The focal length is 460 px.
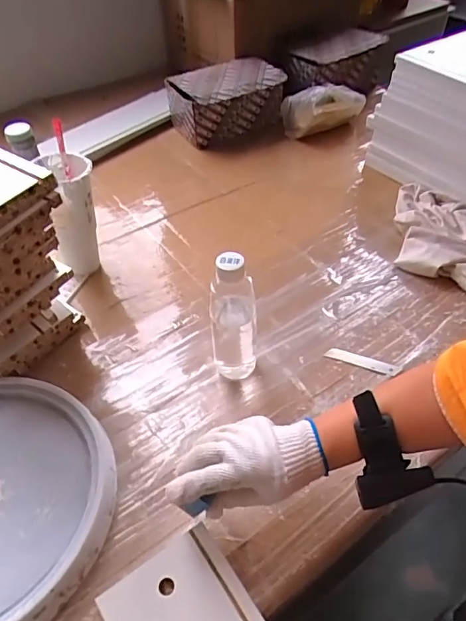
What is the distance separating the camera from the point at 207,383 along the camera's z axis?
2.096 feet

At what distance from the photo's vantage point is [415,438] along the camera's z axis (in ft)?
1.423

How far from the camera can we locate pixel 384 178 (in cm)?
100.9

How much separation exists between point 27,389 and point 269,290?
400 mm

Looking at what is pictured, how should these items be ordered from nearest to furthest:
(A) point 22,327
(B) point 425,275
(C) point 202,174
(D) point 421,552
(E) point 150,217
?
(A) point 22,327, (B) point 425,275, (E) point 150,217, (C) point 202,174, (D) point 421,552

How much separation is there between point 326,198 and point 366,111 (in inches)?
13.62

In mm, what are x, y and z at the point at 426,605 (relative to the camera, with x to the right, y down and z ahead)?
(498, 759, 1195)

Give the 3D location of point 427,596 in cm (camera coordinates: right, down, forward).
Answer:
(50.4, 74.3, 120.6)

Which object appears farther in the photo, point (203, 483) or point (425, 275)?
point (425, 275)

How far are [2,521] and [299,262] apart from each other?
58.0cm

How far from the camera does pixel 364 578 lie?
3.974 ft

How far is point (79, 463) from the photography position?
0.537m

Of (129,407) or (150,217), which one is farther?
(150,217)

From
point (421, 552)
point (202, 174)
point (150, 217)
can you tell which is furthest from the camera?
point (421, 552)

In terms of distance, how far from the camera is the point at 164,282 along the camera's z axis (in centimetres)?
79.0

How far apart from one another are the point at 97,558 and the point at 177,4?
56.42 inches

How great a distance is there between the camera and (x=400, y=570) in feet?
4.040

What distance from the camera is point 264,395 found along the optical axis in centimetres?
62.1

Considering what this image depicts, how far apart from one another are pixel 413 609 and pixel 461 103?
1.195 metres

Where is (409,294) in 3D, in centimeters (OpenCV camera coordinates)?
(28.3, -2.6, 74.5)

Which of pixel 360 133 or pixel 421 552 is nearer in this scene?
pixel 360 133

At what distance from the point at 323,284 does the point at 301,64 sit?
808 millimetres

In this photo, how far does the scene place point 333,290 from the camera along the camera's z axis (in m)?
0.756
